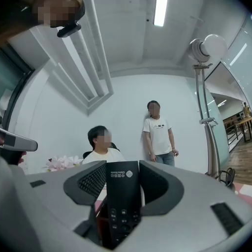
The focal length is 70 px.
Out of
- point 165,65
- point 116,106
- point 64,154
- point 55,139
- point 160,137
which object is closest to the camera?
point 55,139

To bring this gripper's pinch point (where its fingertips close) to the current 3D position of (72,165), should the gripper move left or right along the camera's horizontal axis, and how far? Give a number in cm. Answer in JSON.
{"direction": "left", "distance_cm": 19.7}

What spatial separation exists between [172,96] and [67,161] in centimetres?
178.3

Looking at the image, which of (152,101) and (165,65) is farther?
(165,65)

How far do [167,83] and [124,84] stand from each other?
994 millimetres

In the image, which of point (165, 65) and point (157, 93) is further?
point (165, 65)

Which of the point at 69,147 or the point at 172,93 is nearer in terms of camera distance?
the point at 69,147

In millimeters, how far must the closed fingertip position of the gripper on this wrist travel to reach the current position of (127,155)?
1027

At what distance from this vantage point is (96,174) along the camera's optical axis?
0.258 ft

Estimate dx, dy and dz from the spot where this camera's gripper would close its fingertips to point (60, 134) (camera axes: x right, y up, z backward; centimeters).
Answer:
(-66.5, -3.9, -51.3)

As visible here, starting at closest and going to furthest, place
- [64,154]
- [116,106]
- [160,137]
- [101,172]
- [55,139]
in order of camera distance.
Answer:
[101,172], [55,139], [64,154], [160,137], [116,106]

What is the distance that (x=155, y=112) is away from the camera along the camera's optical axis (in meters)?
1.026

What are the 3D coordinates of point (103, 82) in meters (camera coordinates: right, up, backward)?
(-0.501, 0.989, -1.501)

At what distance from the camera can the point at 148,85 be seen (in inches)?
56.25

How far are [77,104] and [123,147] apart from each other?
37.96 inches

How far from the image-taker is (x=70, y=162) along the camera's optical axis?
0.232 m

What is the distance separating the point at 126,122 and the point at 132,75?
117.7cm

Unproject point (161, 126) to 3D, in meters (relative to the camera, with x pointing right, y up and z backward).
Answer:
(0.499, -0.004, -1.006)

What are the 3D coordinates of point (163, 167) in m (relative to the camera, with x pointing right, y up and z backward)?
(0.047, -0.052, -0.082)

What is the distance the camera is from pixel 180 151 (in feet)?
3.427

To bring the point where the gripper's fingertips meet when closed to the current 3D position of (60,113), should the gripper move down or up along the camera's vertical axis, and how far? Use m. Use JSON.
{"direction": "up", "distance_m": 0.189}

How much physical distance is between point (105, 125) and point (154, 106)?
81.8cm

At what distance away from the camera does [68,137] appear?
2.410ft

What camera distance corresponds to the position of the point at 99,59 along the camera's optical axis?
721 millimetres

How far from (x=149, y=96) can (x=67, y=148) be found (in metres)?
1.519

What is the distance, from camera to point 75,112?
3.073ft

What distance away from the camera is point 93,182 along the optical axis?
72 millimetres
